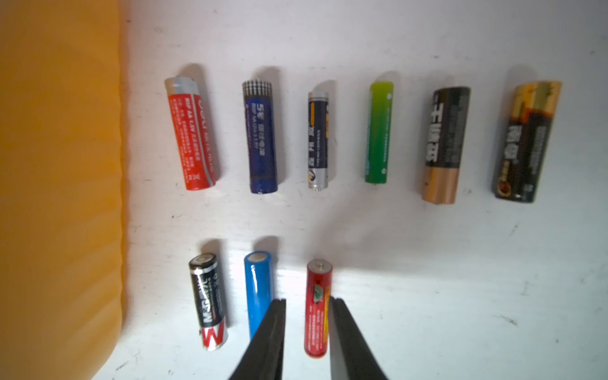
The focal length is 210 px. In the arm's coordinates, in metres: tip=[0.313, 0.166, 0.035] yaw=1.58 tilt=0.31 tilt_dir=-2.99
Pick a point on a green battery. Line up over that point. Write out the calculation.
Green battery: pixel (381, 89)
Going straight down, the gripper lands at: (305, 292)
Offset right in the image ≈ 0.032 m
Offset up in the image ≈ 0.091 m
Image right, in the arm's axes = (cos(yaw), sin(yaw)) = (cos(1.58), sin(1.58)) = (-0.009, 1.000)
Image up, in the arm's axes = (-sin(yaw), cos(yaw)) = (-1.000, -0.009)
Move = offset right * image right + offset up * image up = 0.032 * (-0.009, 1.000) + 0.091 * (-1.000, -0.009) = (-0.091, 0.031) m
Target = tip + move = (0.313, 0.166) + (-0.091, 0.031) = (0.222, 0.197) m
Distance to move = sqrt((-0.091)^2 + 0.031^2) = 0.096 m
Lined up already (within 0.02 m)? 0.096 >= 0.02, so no
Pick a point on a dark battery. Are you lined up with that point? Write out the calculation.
Dark battery: pixel (203, 264)
Going straight down, the gripper lands at: (305, 292)
Offset right in the image ≈ -0.051 m
Offset up in the image ≈ 0.012 m
Image right, in the arm's axes = (cos(yaw), sin(yaw)) = (cos(1.58), sin(1.58)) = (-0.009, 1.000)
Image up, in the arm's axes = (-sin(yaw), cos(yaw)) = (-1.000, -0.009)
Move = offset right * image right + offset up * image up = -0.051 * (-0.009, 1.000) + 0.012 * (-1.000, -0.009) = (-0.012, -0.051) m
Target = tip + move = (0.313, 0.166) + (-0.012, -0.051) = (0.301, 0.115) m
Distance to move = sqrt((-0.012)^2 + (-0.051)^2) = 0.052 m
Lined up (within 0.02 m)? 0.052 >= 0.02, so no
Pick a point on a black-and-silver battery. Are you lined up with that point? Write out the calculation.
Black-and-silver battery: pixel (317, 97)
Going straight down, the gripper lands at: (305, 292)
Offset right in the image ≈ 0.005 m
Offset up in the image ≈ 0.087 m
Image right, in the arm's axes = (cos(yaw), sin(yaw)) = (cos(1.58), sin(1.58)) = (-0.009, 1.000)
Image up, in the arm's axes = (-sin(yaw), cos(yaw)) = (-1.000, -0.009)
Move = offset right * image right + offset up * image up = 0.005 * (-0.009, 1.000) + 0.087 * (-1.000, -0.009) = (-0.087, 0.004) m
Target = tip + move = (0.313, 0.166) + (-0.087, 0.004) = (0.226, 0.170) m
Distance to move = sqrt((-0.087)^2 + 0.004^2) = 0.087 m
Lined up (within 0.02 m)? 0.087 >= 0.02, so no
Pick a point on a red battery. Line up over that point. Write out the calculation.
Red battery: pixel (188, 123)
Going straight down, the gripper lands at: (305, 292)
Offset right in the image ≈ -0.052 m
Offset up in the image ≈ 0.076 m
Image right, in the arm's axes = (cos(yaw), sin(yaw)) = (cos(1.58), sin(1.58)) = (-0.009, 1.000)
Image up, in the arm's axes = (-sin(yaw), cos(yaw)) = (-1.000, -0.009)
Move = offset right * image right + offset up * image up = -0.052 * (-0.009, 1.000) + 0.076 * (-1.000, -0.009) = (-0.076, -0.053) m
Target = tip + move = (0.313, 0.166) + (-0.076, -0.053) = (0.237, 0.113) m
Distance to move = sqrt((-0.076)^2 + (-0.053)^2) = 0.093 m
Lined up already (within 0.02 m)? 0.093 >= 0.02, so no
